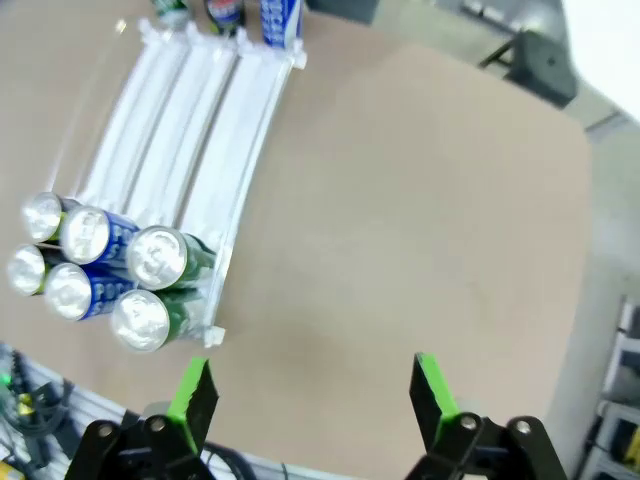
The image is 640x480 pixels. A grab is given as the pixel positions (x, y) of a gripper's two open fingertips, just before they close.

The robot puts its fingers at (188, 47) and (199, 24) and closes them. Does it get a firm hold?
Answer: Yes

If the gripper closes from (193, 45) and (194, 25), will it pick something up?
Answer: Yes

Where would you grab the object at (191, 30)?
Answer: [[187, 44], [198, 26]]

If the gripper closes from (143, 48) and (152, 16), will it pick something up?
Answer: Yes

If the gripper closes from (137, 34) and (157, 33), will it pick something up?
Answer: Yes

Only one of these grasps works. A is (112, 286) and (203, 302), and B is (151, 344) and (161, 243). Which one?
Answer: A

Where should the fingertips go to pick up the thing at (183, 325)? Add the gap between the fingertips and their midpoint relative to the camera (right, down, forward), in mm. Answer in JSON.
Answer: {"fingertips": [[124, 268], [215, 270]], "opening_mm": 87, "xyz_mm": [-132, 18, 295]}

